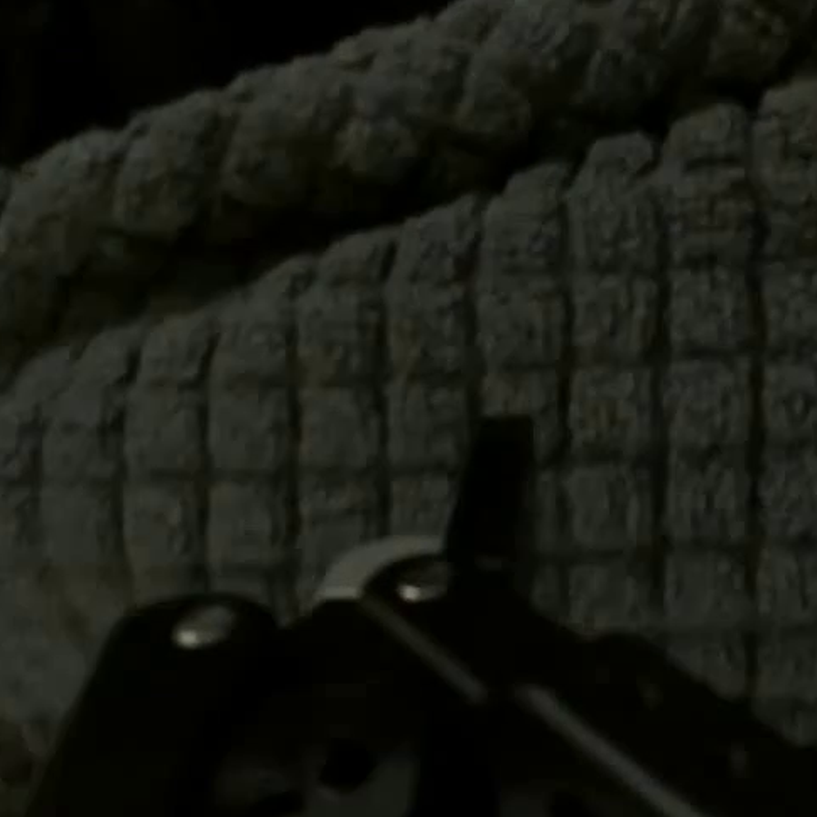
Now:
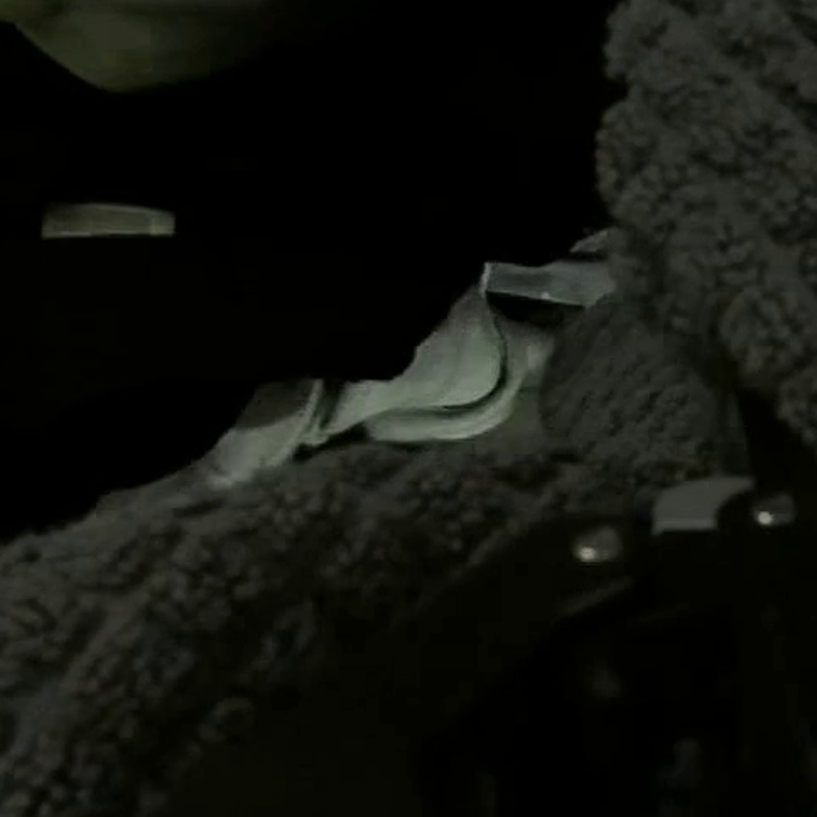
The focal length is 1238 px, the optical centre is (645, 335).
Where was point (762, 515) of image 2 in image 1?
on the gripper
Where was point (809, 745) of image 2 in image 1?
on the gripper
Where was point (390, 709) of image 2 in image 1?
on the gripper
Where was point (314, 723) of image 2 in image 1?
on the gripper
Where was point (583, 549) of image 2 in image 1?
on the gripper
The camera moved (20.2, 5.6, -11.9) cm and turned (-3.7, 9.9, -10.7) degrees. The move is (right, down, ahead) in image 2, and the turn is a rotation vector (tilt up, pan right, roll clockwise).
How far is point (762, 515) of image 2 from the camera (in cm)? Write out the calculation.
Same point in image 1: it moves with the camera, so can't triangulate
Depth ≈ 12.4 cm
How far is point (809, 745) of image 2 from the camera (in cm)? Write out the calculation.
Same point in image 1: it moves with the camera, so can't triangulate
Depth ≈ 8.8 cm
